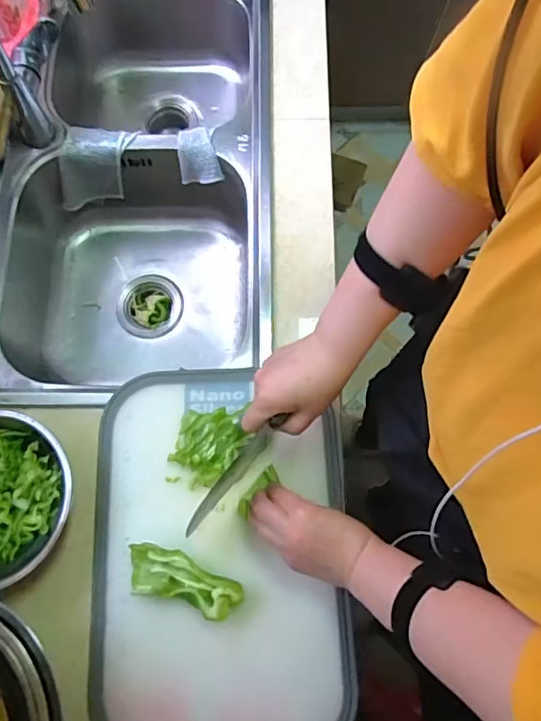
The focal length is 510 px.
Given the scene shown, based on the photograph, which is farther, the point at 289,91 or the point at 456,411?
the point at 289,91

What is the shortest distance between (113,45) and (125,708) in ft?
3.22

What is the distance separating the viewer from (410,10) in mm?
1249

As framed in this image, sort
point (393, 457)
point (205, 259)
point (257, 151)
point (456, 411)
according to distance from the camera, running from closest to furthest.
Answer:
point (456, 411) < point (393, 457) < point (257, 151) < point (205, 259)

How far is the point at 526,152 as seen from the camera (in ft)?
1.02

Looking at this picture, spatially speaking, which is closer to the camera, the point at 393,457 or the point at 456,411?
the point at 456,411

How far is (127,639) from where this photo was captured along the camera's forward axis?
1.725ft

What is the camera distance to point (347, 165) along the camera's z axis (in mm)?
1548

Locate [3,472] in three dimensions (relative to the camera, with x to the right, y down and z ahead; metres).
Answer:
(-0.296, 0.123, 0.553)

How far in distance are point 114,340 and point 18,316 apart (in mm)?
153

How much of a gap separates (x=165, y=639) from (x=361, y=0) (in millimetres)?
1370

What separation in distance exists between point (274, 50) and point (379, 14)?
67.9 centimetres

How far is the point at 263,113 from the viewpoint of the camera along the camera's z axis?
0.75m

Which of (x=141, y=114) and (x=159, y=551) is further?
(x=141, y=114)

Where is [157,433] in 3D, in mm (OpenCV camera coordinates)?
(-133, 85, 594)

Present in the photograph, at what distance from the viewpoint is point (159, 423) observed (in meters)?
0.60

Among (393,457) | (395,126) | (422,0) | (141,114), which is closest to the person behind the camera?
(393,457)

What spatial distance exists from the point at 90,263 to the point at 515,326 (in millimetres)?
713

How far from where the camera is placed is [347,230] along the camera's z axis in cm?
154.4

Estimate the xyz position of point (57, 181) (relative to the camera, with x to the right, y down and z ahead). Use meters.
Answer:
(-0.326, -0.274, 0.758)

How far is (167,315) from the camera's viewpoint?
0.86m

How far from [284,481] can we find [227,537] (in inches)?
3.42

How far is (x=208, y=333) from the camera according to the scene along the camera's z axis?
84.6 cm
